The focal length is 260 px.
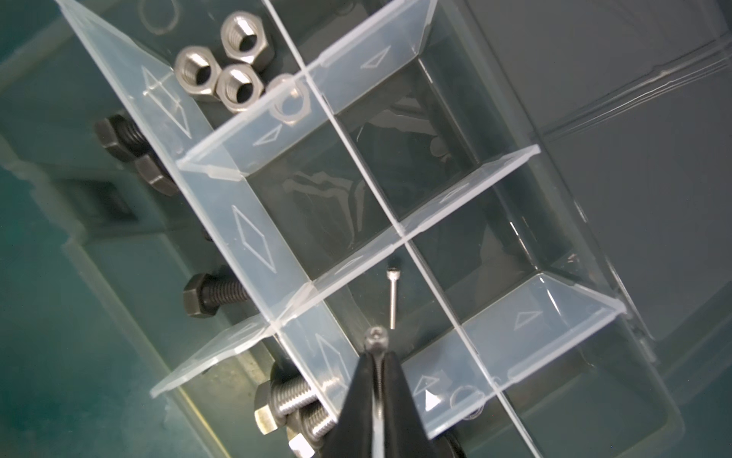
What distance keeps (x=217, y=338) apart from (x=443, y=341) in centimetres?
13.7

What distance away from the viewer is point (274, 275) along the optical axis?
12.9cm

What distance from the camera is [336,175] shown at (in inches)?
6.29

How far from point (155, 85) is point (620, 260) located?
282 millimetres

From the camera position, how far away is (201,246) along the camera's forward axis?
16.4 centimetres

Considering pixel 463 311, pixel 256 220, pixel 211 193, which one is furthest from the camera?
pixel 463 311

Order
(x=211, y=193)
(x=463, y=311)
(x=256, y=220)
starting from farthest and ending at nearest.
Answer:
(x=463, y=311) > (x=256, y=220) > (x=211, y=193)

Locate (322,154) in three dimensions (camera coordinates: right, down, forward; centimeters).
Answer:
(-3.2, -3.9, 15.9)

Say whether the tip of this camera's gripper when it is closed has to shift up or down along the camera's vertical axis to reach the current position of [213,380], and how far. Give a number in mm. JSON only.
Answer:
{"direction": "down", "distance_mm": 47}

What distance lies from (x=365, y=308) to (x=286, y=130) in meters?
0.11

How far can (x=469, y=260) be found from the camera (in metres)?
0.16

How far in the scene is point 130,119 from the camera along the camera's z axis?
0.511ft

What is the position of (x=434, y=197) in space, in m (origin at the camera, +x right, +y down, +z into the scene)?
(0.037, -0.014, 0.159)

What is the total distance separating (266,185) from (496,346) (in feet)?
0.52

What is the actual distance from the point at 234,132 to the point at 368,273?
0.10m

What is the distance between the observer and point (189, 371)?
0.12m

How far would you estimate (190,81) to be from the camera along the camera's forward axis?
146mm

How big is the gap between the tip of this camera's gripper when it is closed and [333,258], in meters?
0.08

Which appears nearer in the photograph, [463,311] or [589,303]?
[589,303]

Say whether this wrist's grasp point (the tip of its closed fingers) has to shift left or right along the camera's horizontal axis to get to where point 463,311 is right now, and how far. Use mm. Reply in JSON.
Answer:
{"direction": "right", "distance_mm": 58}

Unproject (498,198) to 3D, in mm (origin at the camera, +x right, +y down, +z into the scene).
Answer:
(76, -14, 158)

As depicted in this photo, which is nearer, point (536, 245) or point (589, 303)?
point (589, 303)

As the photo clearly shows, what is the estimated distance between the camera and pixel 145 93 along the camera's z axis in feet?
0.38

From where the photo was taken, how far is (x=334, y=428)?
0.06 metres

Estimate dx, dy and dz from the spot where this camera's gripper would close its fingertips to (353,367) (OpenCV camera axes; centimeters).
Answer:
(-1.2, 3.2, 6.1)

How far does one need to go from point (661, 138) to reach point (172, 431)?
36.5 cm
